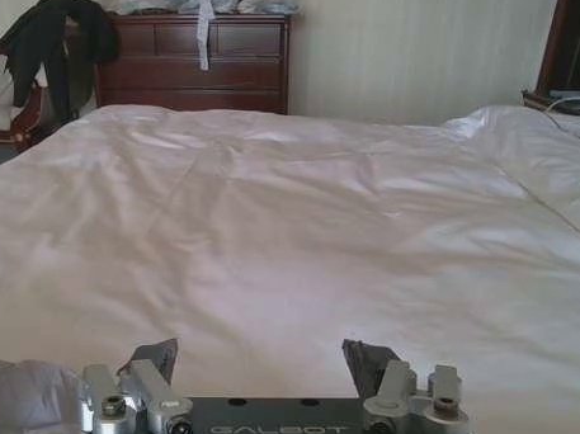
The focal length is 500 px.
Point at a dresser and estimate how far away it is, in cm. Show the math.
Position in the image: (155, 71)
Opposite edges: (119, 58), (289, 64)
Size in pixels = sqrt((289 - 119)^2 + (64 - 58)^2) = 170 px
True size: about 100.0 cm
Depth = focal length * true size / size in pixels = 500 * 100.0 / 170 = 294.1 cm
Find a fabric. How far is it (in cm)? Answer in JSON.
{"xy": [257, 237], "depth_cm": 69.8}
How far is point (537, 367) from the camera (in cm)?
44.9
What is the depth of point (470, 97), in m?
3.236
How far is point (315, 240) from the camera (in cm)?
69.1
